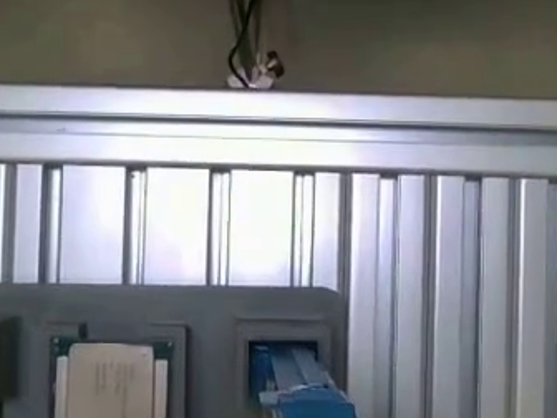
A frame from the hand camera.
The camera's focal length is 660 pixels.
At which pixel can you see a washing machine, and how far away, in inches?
washing machine not visible
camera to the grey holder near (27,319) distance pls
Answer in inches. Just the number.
11.6
